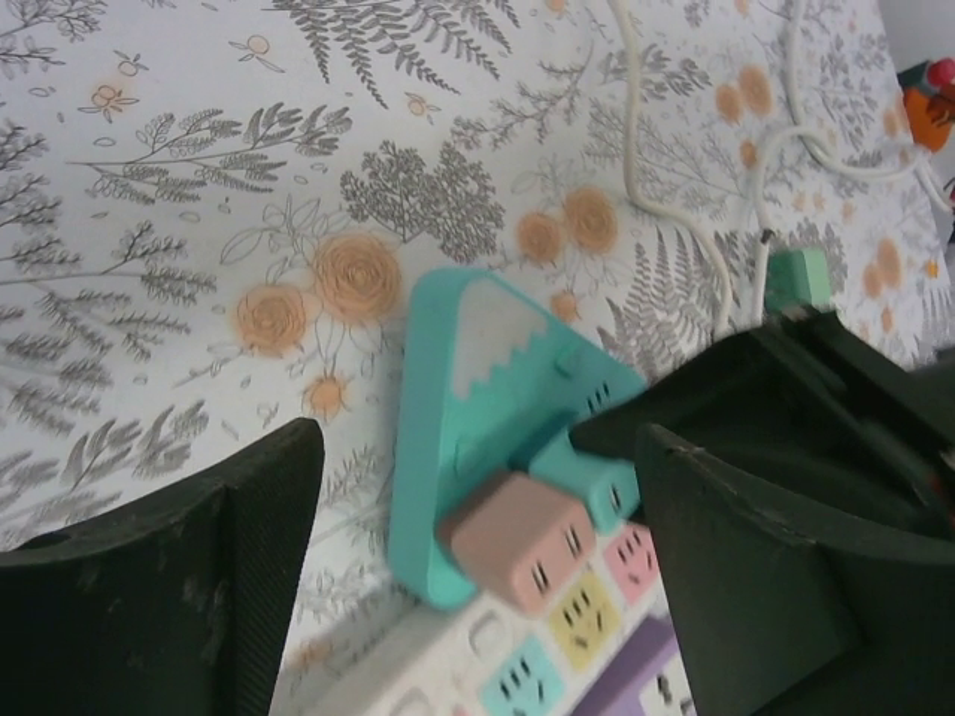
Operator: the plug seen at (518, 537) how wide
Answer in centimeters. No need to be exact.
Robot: 4 cm.
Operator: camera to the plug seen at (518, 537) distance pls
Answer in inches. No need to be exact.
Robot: 8 in.
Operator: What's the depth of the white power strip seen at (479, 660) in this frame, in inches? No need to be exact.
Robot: 9 in.
